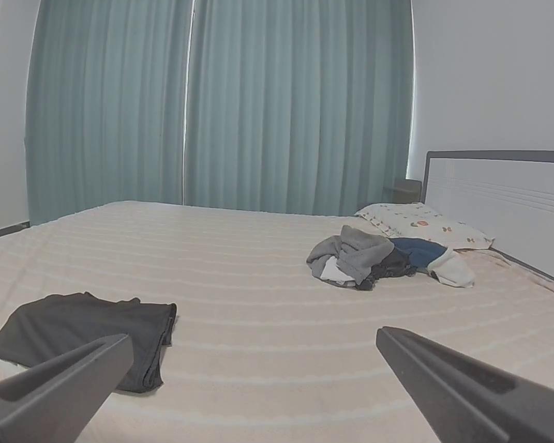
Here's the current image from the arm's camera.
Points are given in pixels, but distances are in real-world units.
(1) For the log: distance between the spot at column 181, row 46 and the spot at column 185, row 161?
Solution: 0.88 metres
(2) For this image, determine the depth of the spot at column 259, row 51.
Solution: 1.72 metres
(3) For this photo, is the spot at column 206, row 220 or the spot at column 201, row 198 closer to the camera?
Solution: The spot at column 206, row 220
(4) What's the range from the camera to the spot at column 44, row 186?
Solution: 1.91 metres
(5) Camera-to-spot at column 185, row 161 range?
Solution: 1.89 metres
